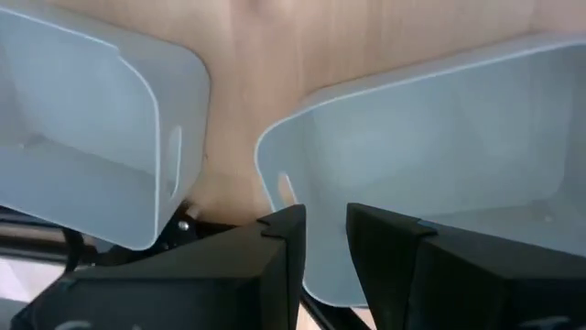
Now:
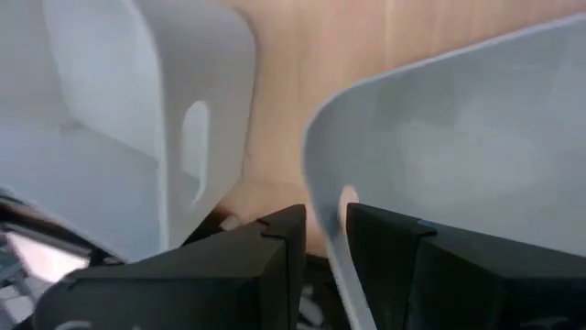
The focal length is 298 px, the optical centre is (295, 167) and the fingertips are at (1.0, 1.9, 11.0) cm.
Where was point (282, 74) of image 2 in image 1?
[229, 99]
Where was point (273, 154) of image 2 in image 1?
[224, 155]
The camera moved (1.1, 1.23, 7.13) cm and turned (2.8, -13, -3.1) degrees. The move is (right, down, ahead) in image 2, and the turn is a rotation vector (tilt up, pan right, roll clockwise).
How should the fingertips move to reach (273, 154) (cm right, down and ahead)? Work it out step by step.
In image 1: (224, 155)
Lens distortion: small
With the camera's turn undone = (224, 155) rotated by (-2.8, 13, 3.1) degrees = (293, 168)
Parallax in x = 293 - 273 = 20 px
Pixels from centre = 293 - 295 = -2 px
Depth = (focal length · move right - pixels from centre · move ahead) / parallax = (298 · 1.1 - (-2) · 7.13) / 20 = (327.8 - (-14.26)) / 20 = 342.06 / 20 = 17.1 cm
Right of the camera = (x - centre x) · depth / focal length = (273 - 295) · 17.1 / 298 = -1.3 cm
Down from the camera = (y - centre y) · depth / focal length = (154 - 167) · 17.1 / 298 = -0.7 cm
Offset = (right, down, depth) - fingertips = (-1.3, -0.7, 17.1) - (1.0, 1.9, 11.0) = (-2.3, -2.6, 6.1) cm
Between the fingers? no
